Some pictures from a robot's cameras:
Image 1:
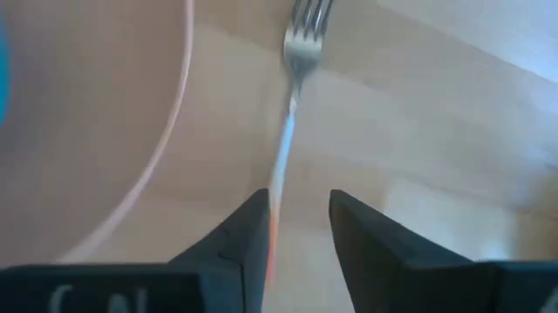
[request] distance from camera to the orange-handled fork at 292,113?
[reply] approximately 17 cm
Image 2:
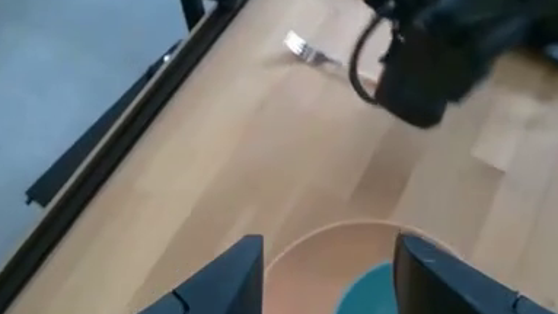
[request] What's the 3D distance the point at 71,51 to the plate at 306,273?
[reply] approximately 139 cm
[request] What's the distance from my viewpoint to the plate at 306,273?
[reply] approximately 47 cm
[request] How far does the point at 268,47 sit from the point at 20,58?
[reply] approximately 126 cm
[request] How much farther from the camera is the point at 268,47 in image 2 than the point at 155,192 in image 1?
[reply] 46 cm
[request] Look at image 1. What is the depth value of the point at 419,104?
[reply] approximately 19 cm
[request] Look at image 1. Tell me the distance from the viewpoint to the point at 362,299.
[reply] approximately 8 cm
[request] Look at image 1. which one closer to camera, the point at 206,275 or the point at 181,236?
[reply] the point at 206,275
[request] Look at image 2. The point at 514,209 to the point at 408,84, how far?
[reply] approximately 25 cm
